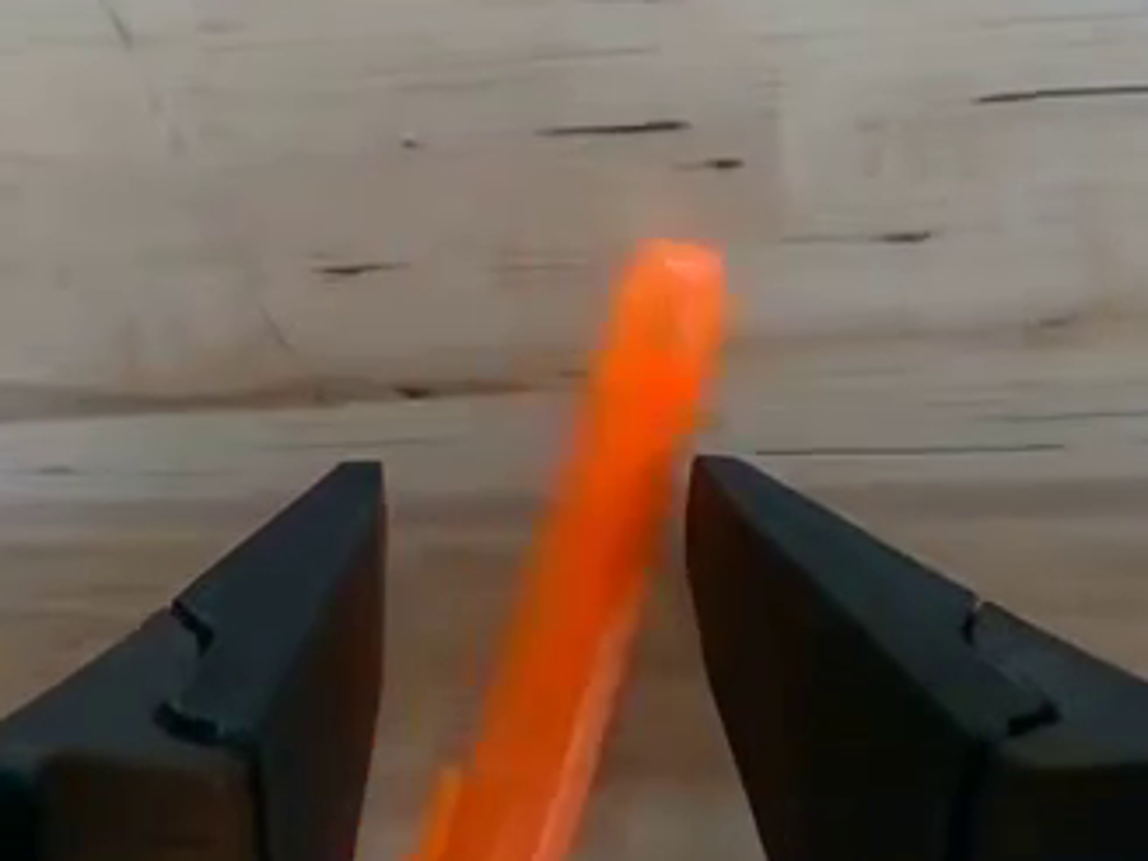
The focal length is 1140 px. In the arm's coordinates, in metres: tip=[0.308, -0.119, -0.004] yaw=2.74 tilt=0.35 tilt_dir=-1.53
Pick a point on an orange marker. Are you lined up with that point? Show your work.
Orange marker: at (593, 519)
Going straight down, the gripper lands at: (558, 490)
Gap right in the picture ≈ 0.004 m
Gap up in the picture ≈ -0.003 m
Picture right, in the arm's axes = (cos(yaw), sin(yaw)) = (cos(2.74), sin(2.74)) = (-0.920, 0.391)
Picture up, in the arm's axes = (-sin(yaw), cos(yaw)) = (-0.391, -0.920)
Move = gap right × picture right + gap up × picture up = 0.004 × (-0.920, 0.391) + (-0.003) × (-0.391, -0.920) = (-0.003, 0.004) m
New position = tip + move = (0.308, -0.119) + (-0.003, 0.004) = (0.305, -0.115) m
Distance to move = √((-0.003)² + 0.004²) = 0.005 m
Lined up (within 0.02 m)? 0.005 < 0.02, so yes
